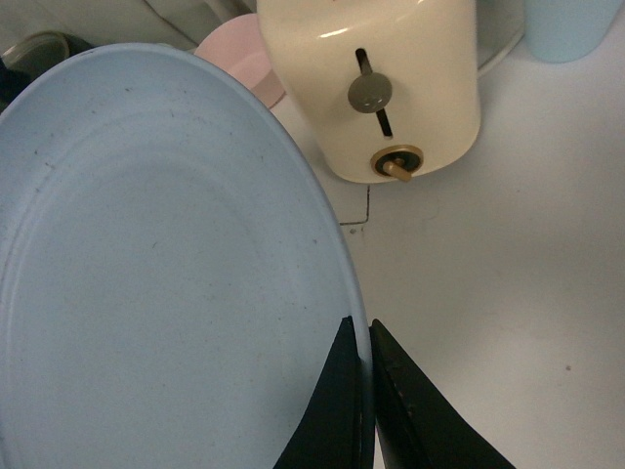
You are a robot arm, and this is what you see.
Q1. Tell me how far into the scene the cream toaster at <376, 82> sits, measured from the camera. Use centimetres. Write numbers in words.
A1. twenty-two centimetres

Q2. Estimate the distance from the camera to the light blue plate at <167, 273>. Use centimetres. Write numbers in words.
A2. fourteen centimetres

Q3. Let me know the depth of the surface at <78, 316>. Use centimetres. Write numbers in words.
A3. sixteen centimetres

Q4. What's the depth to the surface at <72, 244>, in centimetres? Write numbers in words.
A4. seventeen centimetres

